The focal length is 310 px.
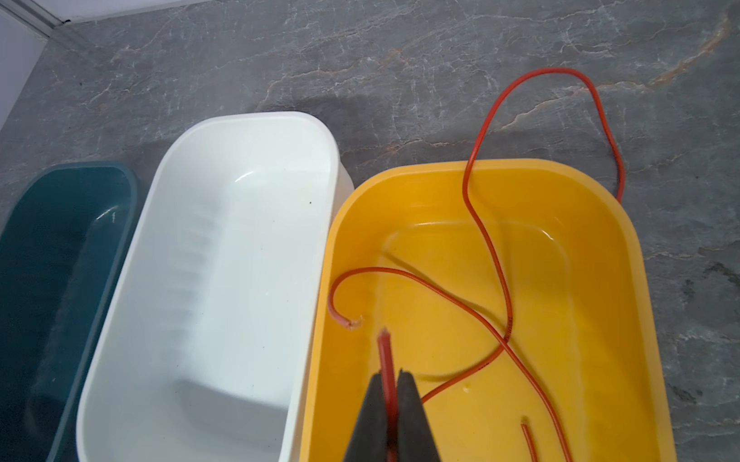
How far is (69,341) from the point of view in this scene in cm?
33.0

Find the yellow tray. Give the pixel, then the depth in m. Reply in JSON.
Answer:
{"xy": [609, 314], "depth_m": 0.154}

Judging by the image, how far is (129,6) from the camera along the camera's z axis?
49.9 centimetres

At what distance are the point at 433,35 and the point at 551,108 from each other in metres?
0.131

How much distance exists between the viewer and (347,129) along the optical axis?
0.289 m

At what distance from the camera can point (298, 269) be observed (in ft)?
0.870

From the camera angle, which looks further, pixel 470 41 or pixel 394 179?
pixel 470 41

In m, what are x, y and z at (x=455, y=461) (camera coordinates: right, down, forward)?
(0.054, 0.135, 0.195)

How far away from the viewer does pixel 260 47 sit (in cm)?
36.1

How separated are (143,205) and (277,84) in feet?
0.562

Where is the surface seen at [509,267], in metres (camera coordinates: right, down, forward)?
(0.098, 0.024, 0.208)

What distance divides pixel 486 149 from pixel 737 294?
17.3 cm

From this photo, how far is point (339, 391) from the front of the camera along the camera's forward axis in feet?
0.621

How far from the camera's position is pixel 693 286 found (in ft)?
0.578

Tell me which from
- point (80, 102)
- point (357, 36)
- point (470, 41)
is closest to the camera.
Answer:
point (470, 41)

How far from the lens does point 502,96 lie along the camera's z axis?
9.63 inches

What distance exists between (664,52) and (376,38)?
0.801ft

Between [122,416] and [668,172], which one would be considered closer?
[668,172]
